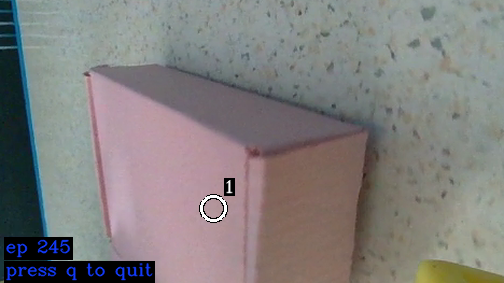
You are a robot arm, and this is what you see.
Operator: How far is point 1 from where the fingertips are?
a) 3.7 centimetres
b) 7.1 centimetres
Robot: a)
